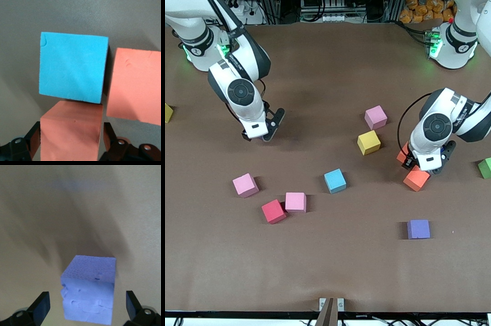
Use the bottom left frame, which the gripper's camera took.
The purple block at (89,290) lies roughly 2.9 centimetres from the fingertips.
